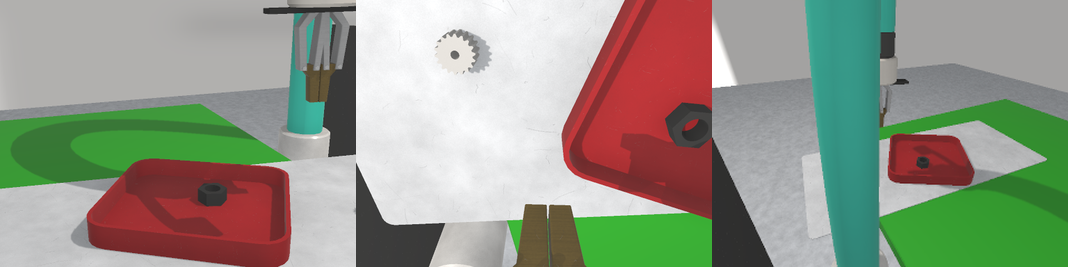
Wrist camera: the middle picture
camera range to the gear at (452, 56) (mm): 216
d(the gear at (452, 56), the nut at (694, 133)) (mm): 205
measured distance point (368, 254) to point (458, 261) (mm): 300
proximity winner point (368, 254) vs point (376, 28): point (376, 28)
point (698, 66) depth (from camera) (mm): 227
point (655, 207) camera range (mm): 304
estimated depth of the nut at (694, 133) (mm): 248
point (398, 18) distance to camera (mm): 218
